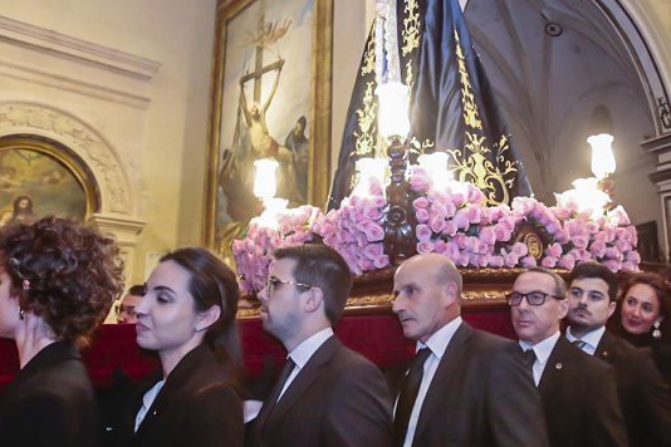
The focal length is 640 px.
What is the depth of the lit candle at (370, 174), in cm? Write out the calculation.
Edge pixels: (368, 157), (368, 192)
Real span ≈ 19.3 cm
Span in the image = 192 - 157 = 35 px
Depth = focal length * real span / span in the image = 640 * 19.3 / 35 = 352.9 cm
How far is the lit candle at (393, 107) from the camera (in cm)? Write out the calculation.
Edge pixels: (392, 81), (394, 140)
Real span ≈ 30.5 cm
Span in the image = sqrt((394 - 392)^2 + (140 - 81)^2) = 59 px
Depth = focal length * real span / span in the image = 640 * 30.5 / 59 = 330.8 cm
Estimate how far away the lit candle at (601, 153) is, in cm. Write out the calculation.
Edge pixels: (600, 133), (605, 179)
Real span ≈ 32.3 cm
Span in the image = sqrt((605 - 600)^2 + (179 - 133)^2) = 46 px
Depth = focal length * real span / span in the image = 640 * 32.3 / 46 = 449.4 cm
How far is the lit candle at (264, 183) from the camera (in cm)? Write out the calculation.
Edge pixels: (267, 158), (264, 202)
Real span ≈ 33.2 cm
Span in the image = sqrt((267 - 264)^2 + (202 - 158)^2) = 44 px
Depth = focal length * real span / span in the image = 640 * 33.2 / 44 = 482.9 cm
